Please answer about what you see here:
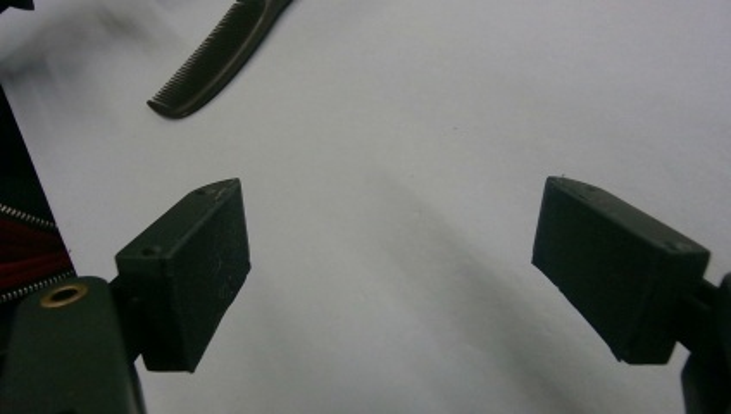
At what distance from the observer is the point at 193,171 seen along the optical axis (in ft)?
0.70

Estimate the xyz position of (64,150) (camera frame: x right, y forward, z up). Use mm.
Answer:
(-211, 261, 39)

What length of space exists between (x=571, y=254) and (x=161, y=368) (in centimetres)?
9.3

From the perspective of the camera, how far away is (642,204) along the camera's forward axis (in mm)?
136

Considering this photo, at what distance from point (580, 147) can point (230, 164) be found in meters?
0.17

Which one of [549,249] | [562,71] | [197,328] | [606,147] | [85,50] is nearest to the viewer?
[197,328]

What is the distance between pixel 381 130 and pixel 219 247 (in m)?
0.12

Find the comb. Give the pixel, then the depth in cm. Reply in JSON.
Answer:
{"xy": [214, 59], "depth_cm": 25.2}

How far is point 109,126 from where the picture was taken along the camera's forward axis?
10.23 inches

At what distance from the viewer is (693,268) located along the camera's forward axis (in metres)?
0.07

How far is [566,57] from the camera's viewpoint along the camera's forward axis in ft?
0.58

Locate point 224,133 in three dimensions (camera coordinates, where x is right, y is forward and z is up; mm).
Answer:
(-83, 221, 43)

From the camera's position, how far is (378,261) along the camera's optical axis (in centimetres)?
15.5

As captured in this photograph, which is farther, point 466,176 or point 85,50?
point 85,50

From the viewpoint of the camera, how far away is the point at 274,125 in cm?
21.3

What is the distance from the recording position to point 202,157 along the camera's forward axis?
21.7 cm

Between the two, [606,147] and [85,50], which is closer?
[606,147]

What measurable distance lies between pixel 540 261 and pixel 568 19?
0.498 ft
